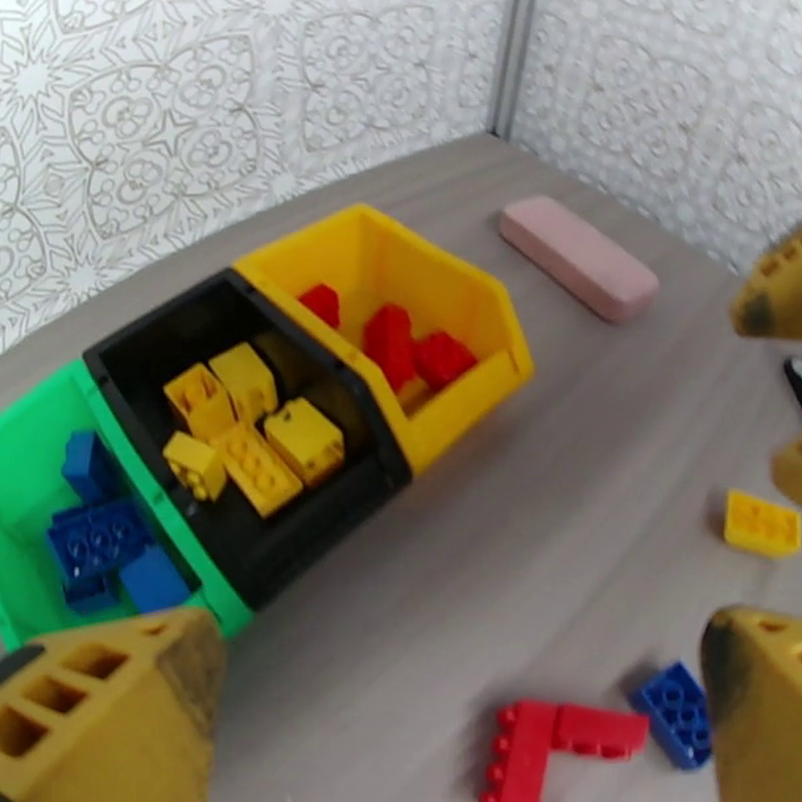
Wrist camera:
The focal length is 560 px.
**How far ahead of the fingertips, along the approach axis, is the blue brick at (672, 699)?
A: 81 millimeters
B: 158 millimeters**
A

**by how far is the blue brick at (672, 699) above or below the gripper axis in the wrist cam image
A: down: 185 millimeters
B: up: 185 millimeters**
A

**How far is the yellow brick at (298, 430) from my fingertips?
A: 246 millimeters
B: 167 millimeters**
A

**How far in front of the tool tip does the yellow bin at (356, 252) sit along the gripper's pointing direction, ignoring sideways offset?
A: 680 millimeters
B: 366 millimeters**
B

**Can you tell me the distance from the gripper's fingers to the red lego at (385, 335)?
A: 303 millimeters
B: 202 millimeters**
A

**teleop check: sideways distance from claw to the yellow bin?
A: left: 74 millimeters
B: right: 74 millimeters**
A

